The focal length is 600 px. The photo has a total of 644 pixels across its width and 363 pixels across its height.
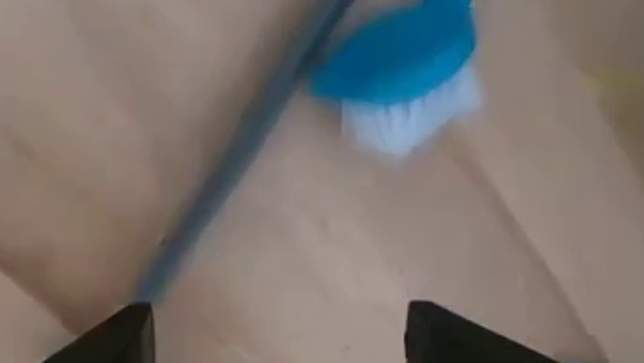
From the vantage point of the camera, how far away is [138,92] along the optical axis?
177mm

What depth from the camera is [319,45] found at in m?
0.19

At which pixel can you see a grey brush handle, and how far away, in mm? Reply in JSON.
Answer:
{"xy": [263, 110], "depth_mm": 186}

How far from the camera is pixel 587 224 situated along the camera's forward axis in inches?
9.52

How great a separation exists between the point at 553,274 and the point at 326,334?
92 millimetres

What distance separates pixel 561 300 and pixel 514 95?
8.4 cm

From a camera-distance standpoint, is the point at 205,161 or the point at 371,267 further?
the point at 371,267

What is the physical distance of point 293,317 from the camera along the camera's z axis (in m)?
0.21

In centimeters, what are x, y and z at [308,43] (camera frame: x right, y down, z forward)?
(-0.5, -4.1, 18.6)

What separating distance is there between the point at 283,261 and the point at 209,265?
0.03 meters

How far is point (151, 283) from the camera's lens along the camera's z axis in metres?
0.19

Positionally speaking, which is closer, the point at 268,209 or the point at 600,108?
the point at 268,209

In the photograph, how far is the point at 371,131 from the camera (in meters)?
0.18

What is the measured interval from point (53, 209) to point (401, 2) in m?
0.13

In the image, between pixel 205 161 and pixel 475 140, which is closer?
pixel 205 161

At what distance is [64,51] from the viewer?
168mm

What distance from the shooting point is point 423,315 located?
103 millimetres

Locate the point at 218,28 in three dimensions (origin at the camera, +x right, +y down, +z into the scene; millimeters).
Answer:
(-32, -46, 182)
